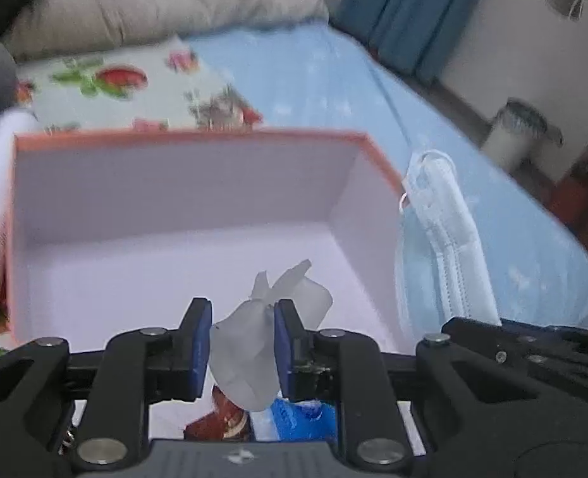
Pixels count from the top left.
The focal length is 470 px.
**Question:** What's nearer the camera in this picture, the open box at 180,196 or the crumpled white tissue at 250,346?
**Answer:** The crumpled white tissue.

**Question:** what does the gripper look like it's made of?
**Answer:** Mostly black plastic, with metal screws

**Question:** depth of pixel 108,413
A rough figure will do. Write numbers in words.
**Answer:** Sixty-eight millimetres.

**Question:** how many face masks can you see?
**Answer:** Just one

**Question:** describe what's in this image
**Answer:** A black two-fingered gripper holds something white and crumpled over an open box with a few items in it, with a face mask hanging at the box's right side and patterned and blue cloths behind.

